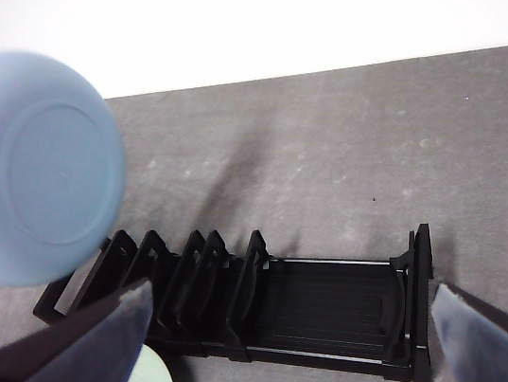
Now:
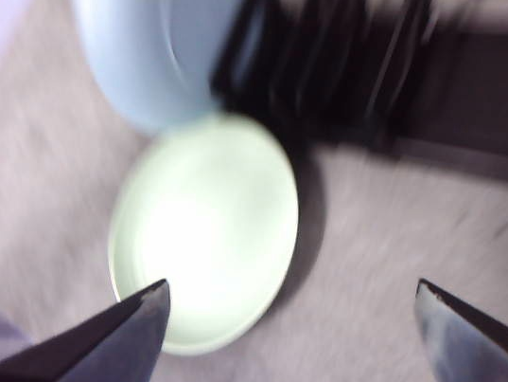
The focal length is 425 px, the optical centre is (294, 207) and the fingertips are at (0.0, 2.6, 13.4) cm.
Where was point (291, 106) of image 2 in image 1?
[172, 328]
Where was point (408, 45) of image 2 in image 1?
[251, 279]
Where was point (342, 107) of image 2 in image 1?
[209, 327]
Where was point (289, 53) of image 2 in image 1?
[172, 289]
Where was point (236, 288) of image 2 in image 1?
out of view
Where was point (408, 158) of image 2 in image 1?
[256, 360]
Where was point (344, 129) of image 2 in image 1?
[210, 344]
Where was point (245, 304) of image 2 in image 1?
out of view
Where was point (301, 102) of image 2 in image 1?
[180, 323]
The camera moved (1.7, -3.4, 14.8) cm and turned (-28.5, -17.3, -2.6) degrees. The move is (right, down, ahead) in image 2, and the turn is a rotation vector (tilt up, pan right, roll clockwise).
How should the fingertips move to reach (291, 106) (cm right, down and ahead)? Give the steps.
Same point in image 1: (172, 328)
Lens distortion: small, but the point shifts too little to triangulate reliably
Estimated depth ~ 30.4 cm
Right of the camera = (x - centre x) * depth / focal length = (291 - 294) * 30.4 / 425 = -0.2 cm
Down from the camera = (y - centre y) * depth / focal length = (106 - 207) * 30.4 / 425 = -7.2 cm
Offset = (right, down, depth) - fingertips = (-0.2, -7.2, 30.4) - (0.0, 2.6, 13.4) = (-0.2, -9.8, 17.0) cm
If I closed now, would that point be between the fingertips? no
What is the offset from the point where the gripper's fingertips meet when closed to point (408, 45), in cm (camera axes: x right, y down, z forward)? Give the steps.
Same point in image 1: (251, 279)
Lens distortion: small
With the camera's turn undone = (251, 279) rotated by (28.5, 17.3, 2.6) degrees = (386, 60)
Disparity in x = 386 - 408 = -22 px
Pixels from centre = 386 - 294 = 92 px
Depth = (focal length * move right - pixels from centre * move ahead) / disparity = (425 * 1.7 - 92 * 14.8) / (-22) = (722.5 - 1361.6) / (-22) = -639.1 / (-22) = 29.1 cm
Right of the camera = (x - centre x) * depth / focal length = (408 - 294) * 29.1 / 425 = 7.8 cm
Down from the camera = (y - centre y) * depth / focal length = (45 - 207) * 29.1 / 425 = -11.1 cm
Offset = (right, down, depth) - fingertips = (7.8, -11.1, 29.1) - (0.0, 2.6, 13.4) = (7.8, -13.7, 15.7) cm
If I closed now, would that point be between the fingertips? no
